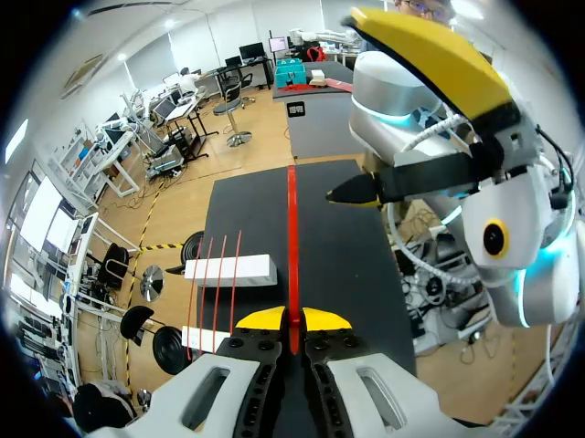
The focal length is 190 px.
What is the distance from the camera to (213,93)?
360.5 centimetres

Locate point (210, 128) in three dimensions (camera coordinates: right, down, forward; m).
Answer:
(-1.495, -1.698, 2.818)

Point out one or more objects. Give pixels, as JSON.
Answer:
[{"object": "red tape", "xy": [292, 229]}]

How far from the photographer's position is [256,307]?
0.561 meters

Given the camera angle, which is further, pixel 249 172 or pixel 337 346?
pixel 249 172

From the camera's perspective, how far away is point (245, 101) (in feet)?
10.450

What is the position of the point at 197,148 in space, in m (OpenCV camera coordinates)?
(-1.487, -1.167, 2.474)

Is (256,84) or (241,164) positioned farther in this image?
(256,84)

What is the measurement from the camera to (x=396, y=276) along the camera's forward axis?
55.9cm

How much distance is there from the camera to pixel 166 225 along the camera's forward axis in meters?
1.795

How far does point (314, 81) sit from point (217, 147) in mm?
1685

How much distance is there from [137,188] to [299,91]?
2.685m

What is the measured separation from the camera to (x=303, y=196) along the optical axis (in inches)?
30.11

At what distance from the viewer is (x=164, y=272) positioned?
150.6cm

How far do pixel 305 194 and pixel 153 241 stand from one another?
6.246 feet

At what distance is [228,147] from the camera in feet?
7.816

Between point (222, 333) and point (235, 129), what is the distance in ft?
8.166
